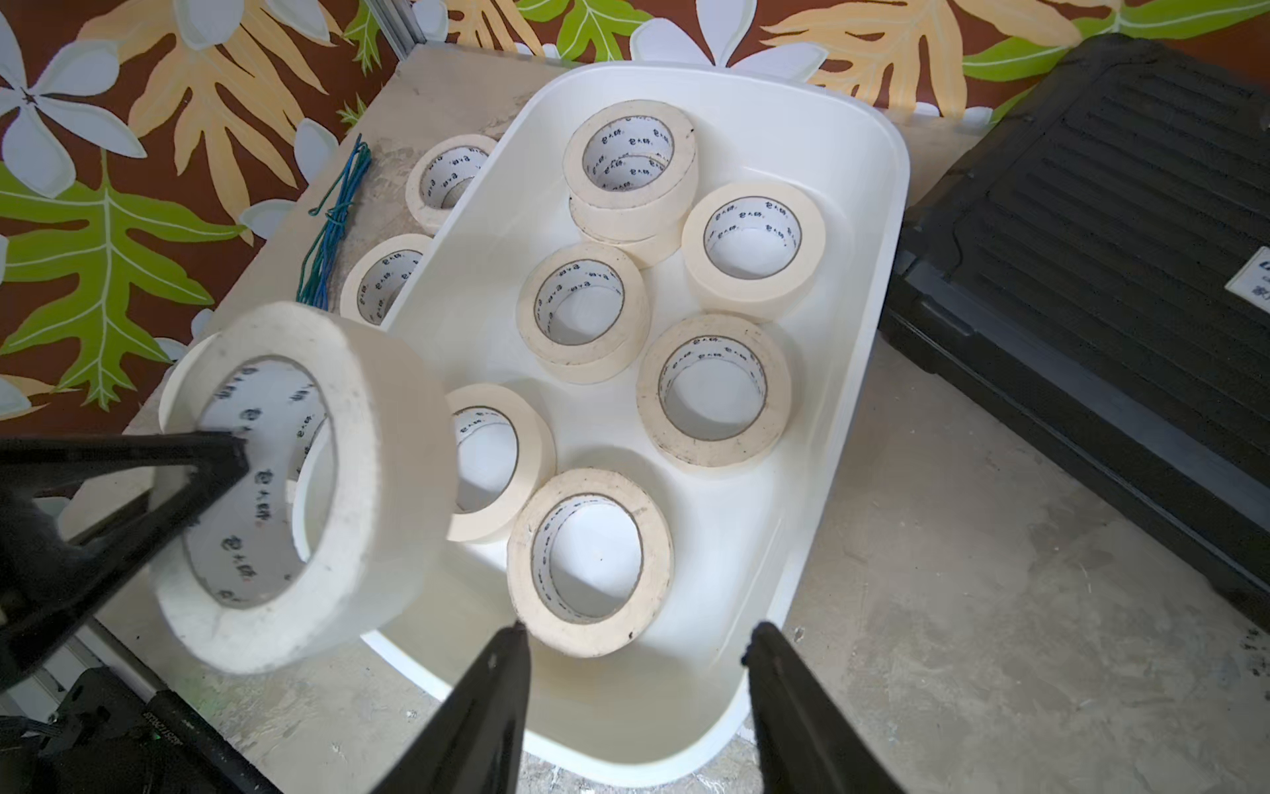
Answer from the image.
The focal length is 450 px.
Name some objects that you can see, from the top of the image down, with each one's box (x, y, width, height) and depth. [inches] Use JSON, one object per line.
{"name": "white plastic tray", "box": [364, 64, 545, 721], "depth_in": 10.6}
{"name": "teal wire bundle", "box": [296, 134, 76, 176], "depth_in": 19.1}

